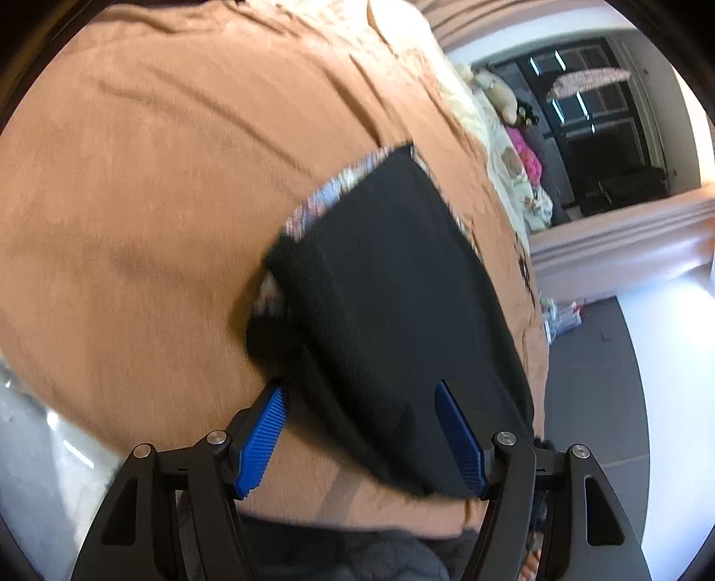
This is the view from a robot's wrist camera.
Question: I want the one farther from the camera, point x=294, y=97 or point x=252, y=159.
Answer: point x=294, y=97

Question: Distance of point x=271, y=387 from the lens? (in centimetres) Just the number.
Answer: 10.7

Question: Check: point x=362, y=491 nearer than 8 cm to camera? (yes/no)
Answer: no

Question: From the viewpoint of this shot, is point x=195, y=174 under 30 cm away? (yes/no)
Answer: yes

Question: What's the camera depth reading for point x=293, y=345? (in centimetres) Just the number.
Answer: 11.8

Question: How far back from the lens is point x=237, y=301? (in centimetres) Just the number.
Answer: 11.4

